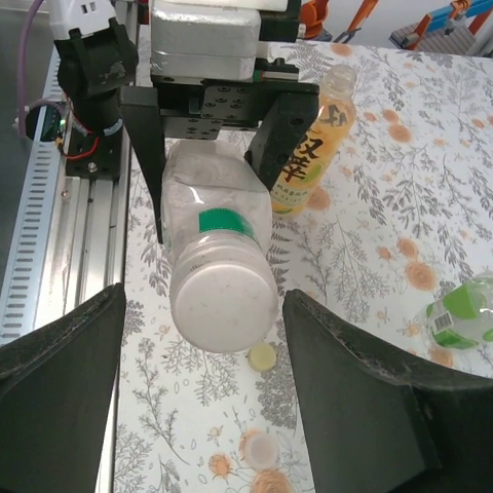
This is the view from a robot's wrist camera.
Question: Were both items moved onto the same ray from the camera without changing their distances, which would be the occluder, the yellowish cap seen at (262, 356) or the white cap seen at (223, 288)?
(A) the yellowish cap
(B) the white cap
Answer: B

Question: If the two objects switched spots, which would shift left in the camera's view, the yellow bottle seen at (314, 153) or the white cap seen at (223, 288)?
(A) the yellow bottle
(B) the white cap
Answer: A

Question: After rotating the picture half a turn, is the yellow bottle seen at (314, 153) on the left or right of the white cap seen at (223, 288)?
(A) right
(B) left
Answer: B

Question: With pixel x growing to the right, is the yellowish cap seen at (262, 356)'s x-coordinate smaller or larger than the gripper's in the camera image?
(A) larger
(B) smaller
Answer: A

Question: In a depth map where nearer surfaces are rendered brighter, which of the yellow bottle seen at (314, 153) or the white cap seen at (223, 288) would appear darker?
(A) the yellow bottle
(B) the white cap
Answer: A

